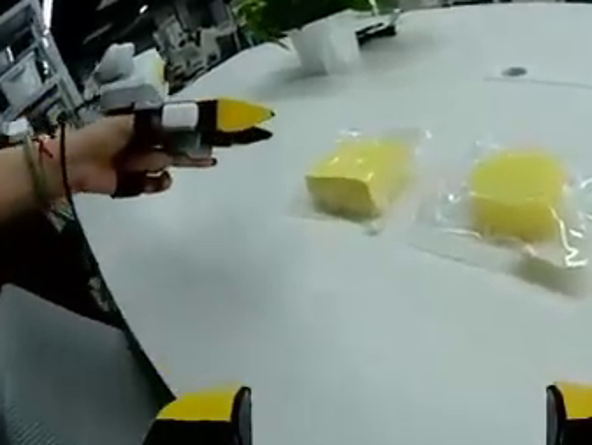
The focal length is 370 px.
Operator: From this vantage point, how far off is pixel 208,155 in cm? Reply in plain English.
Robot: 37.6cm.
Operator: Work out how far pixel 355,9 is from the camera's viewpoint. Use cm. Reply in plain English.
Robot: Somewhere near 69.8cm.
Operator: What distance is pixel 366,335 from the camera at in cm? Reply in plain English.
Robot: It's 25.7cm away.
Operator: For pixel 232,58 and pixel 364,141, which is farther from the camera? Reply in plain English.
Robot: Pixel 232,58 is farther.
